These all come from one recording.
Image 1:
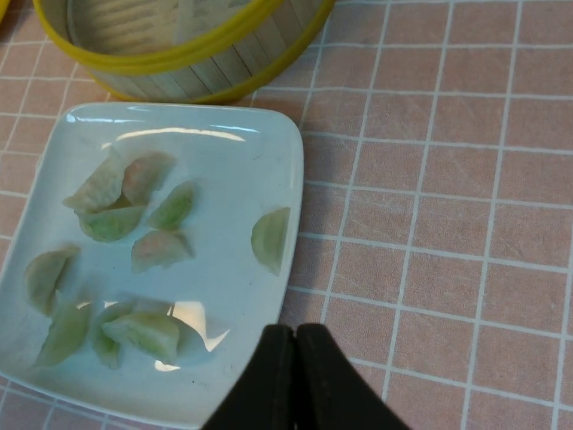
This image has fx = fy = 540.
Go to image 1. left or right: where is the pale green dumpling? left
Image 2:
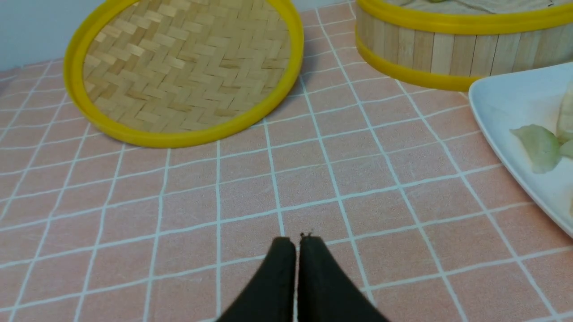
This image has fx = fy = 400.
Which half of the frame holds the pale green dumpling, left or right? right
